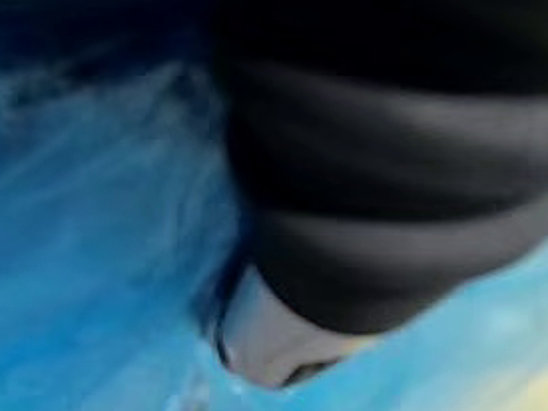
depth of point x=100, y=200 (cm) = 7.8
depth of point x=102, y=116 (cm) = 7.4
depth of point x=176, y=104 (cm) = 7.6
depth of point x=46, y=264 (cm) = 7.9
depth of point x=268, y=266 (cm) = 7.4
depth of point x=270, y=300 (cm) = 7.9
